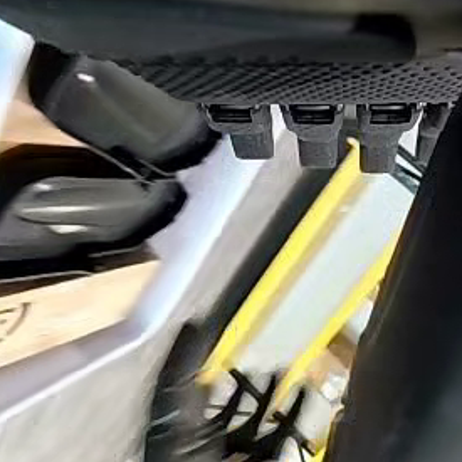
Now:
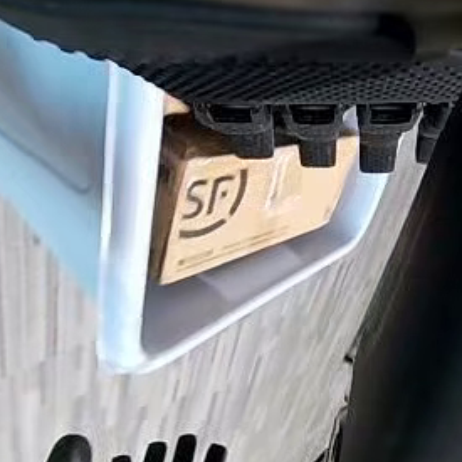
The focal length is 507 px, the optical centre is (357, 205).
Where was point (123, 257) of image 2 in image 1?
out of view
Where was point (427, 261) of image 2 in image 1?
on the gripper
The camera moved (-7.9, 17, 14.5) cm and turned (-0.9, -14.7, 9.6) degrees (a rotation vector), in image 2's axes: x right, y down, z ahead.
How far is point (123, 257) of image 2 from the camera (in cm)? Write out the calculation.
Same point in image 1: out of view, so can't triangulate
Estimated depth ~ 35.6 cm
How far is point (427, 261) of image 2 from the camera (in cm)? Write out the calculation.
Same point in image 1: it moves with the camera, so can't triangulate
Estimated depth ~ 6.3 cm
